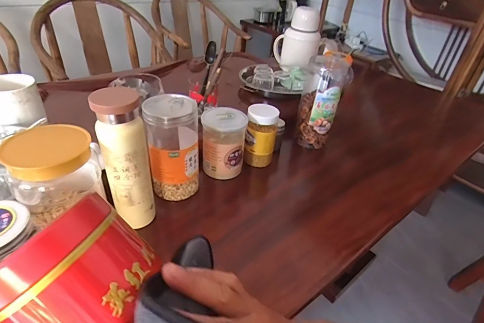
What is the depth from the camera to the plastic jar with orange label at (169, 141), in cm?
49.9
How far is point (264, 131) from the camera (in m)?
0.582
